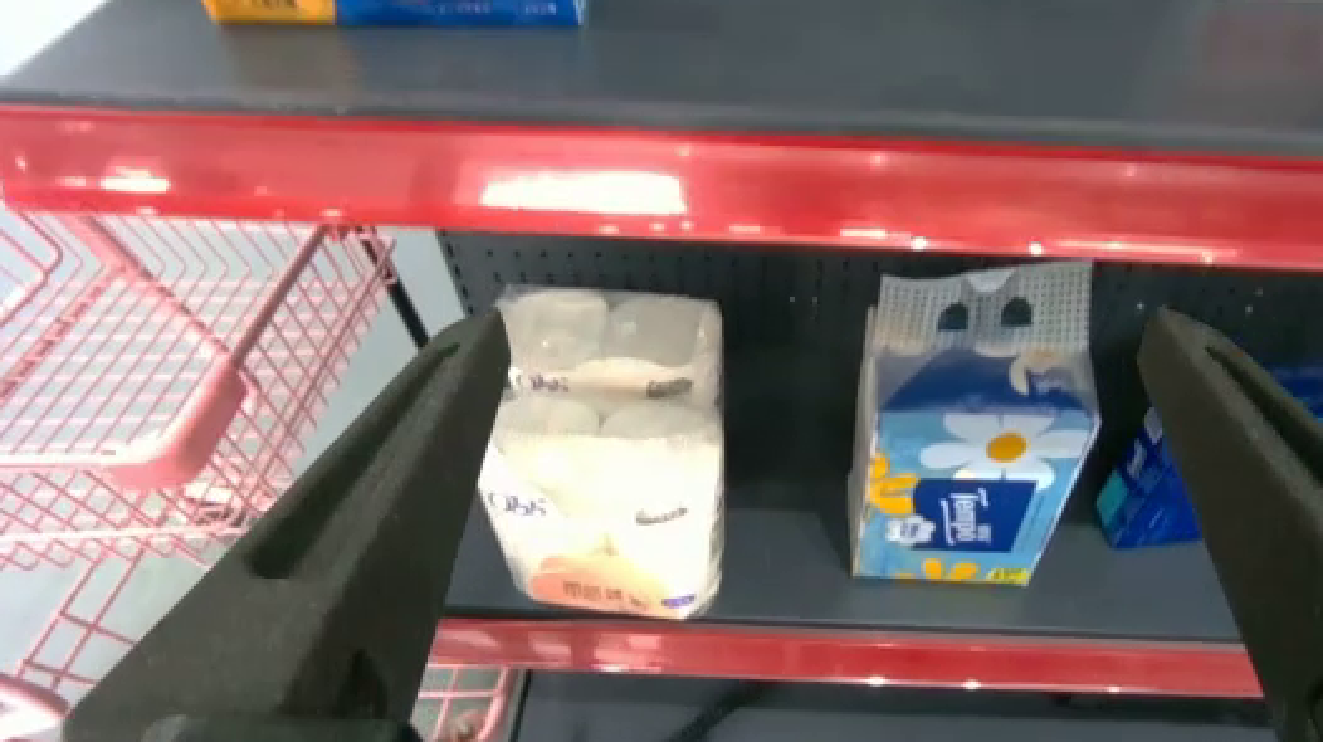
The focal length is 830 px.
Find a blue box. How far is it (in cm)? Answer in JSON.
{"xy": [1143, 504], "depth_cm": 61.5}
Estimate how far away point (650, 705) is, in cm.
97.6
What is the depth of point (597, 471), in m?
0.53
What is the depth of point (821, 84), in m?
0.32
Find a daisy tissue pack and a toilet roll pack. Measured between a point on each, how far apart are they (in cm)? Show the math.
Daisy tissue pack: pixel (979, 416), depth: about 49.2 cm
Toilet roll pack: pixel (604, 456), depth: about 53.1 cm
Gap across the image: about 23.0 cm
Depth gap = 53.1 - 49.2 = 3.9 cm
Total distance = sqrt(gap across the image^2 + depth gap^2) = sqrt(23.0^2 + 3.9^2) = 23.3 cm
